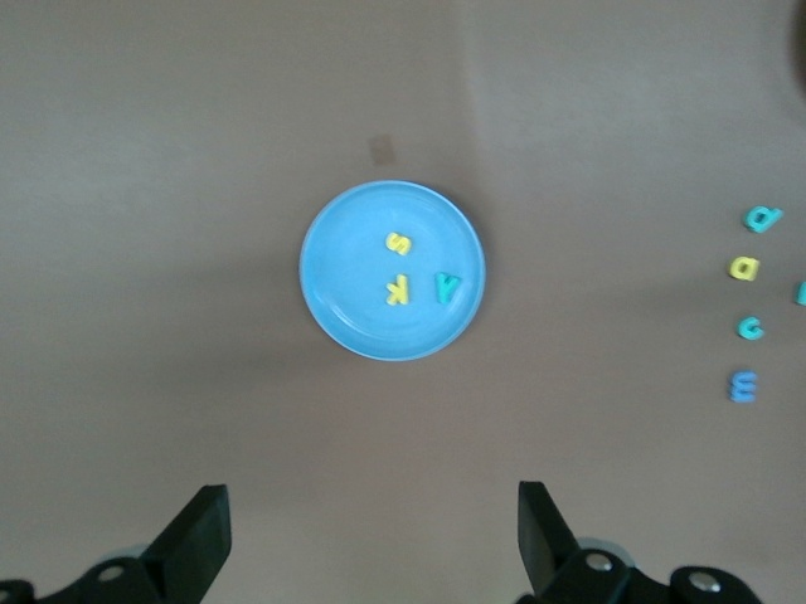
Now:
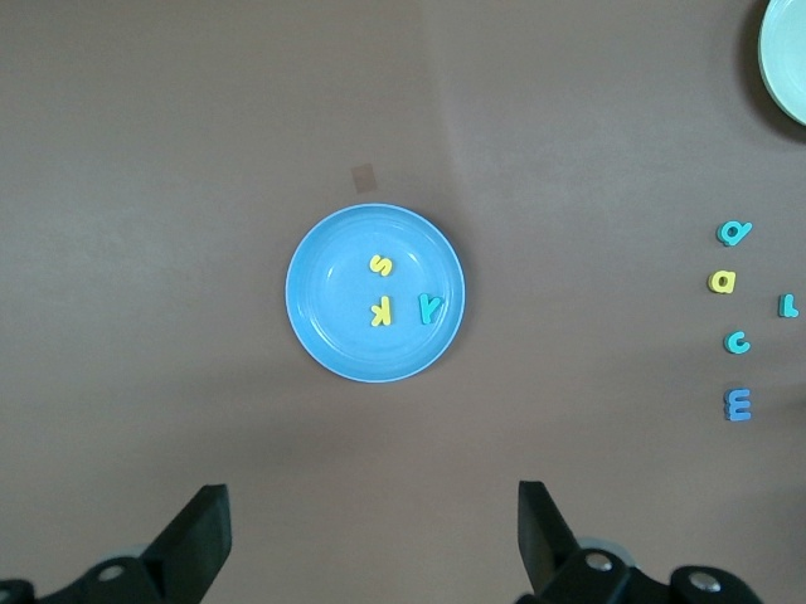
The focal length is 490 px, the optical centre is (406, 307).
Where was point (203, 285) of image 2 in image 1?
[214, 258]
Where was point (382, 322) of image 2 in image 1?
[398, 301]
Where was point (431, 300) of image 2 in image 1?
[448, 279]
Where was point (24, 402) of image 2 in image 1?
[38, 370]
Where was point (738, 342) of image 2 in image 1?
[751, 328]
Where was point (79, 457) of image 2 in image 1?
[97, 423]
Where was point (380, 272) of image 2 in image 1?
[397, 250]
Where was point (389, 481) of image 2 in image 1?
[401, 450]
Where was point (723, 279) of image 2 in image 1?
[744, 266]
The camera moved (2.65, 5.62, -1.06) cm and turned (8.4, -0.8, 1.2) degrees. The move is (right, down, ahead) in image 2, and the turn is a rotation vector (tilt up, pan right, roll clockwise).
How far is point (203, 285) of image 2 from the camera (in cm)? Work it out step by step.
Match in image 1: (214, 258)
Lens distortion: small
Without the rotation = (214, 258) rotated by (-8.4, 0.8, -1.2) degrees = (222, 334)
Parallax in y = 334 - 285 = 49 px
Pixels from centre = 334 - 307 = 27 px
Depth = (focal length · move down - pixels from centre · move ahead) / parallax = (490 · 5.62 - 27 · (-1.06)) / 49 = (2753.8 - (-28.62)) / 49 = 2782.42 / 49 = 56.8 cm
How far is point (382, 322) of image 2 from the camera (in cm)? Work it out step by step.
Match in image 1: (398, 301)
Lens distortion: small
Without the rotation = (398, 301) rotated by (-8.4, 0.8, -1.2) degrees = (405, 373)
Parallax in y = 373 - 322 = 51 px
Pixels from centre = 373 - 307 = 66 px
Depth = (focal length · move down - pixels from centre · move ahead) / parallax = (490 · 5.62 - 66 · (-1.06)) / 51 = (2753.8 - (-69.96)) / 51 = 2823.76 / 51 = 55.4 cm
